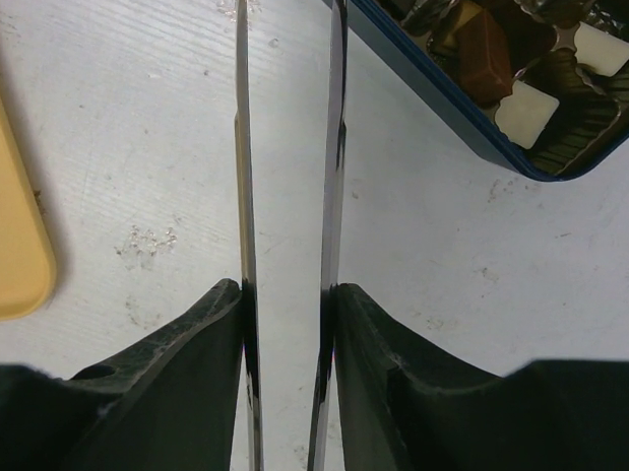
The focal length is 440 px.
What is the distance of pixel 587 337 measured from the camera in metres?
0.288

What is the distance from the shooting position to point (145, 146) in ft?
0.789

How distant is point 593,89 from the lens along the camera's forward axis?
7.81 inches

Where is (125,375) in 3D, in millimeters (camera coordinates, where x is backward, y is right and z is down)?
(-68, -30, 22)

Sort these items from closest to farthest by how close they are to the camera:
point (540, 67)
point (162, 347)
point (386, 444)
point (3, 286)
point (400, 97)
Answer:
1. point (386, 444)
2. point (162, 347)
3. point (540, 67)
4. point (400, 97)
5. point (3, 286)

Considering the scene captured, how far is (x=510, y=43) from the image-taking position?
195 millimetres

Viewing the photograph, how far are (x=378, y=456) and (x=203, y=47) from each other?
21.5 cm

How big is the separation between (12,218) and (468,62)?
25.7cm

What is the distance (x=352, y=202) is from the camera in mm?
254

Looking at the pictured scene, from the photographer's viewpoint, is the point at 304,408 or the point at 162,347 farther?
the point at 304,408

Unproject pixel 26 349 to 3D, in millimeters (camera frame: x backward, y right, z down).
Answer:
(-279, -189, 75)

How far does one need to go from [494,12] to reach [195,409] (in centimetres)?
19.9

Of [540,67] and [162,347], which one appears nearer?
[162,347]

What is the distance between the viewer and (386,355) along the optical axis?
0.269ft

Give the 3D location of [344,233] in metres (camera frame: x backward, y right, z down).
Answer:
(-0.260, 0.018, -0.001)

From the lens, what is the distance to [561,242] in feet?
0.874

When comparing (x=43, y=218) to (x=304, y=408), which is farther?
(x=304, y=408)

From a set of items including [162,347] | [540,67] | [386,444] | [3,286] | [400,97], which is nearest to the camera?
[386,444]

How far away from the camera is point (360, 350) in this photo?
89mm

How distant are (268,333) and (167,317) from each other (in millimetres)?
65

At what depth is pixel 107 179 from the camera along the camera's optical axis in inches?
9.66

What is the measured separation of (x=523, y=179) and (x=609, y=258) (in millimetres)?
77

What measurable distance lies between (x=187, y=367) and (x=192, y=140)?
18.6cm
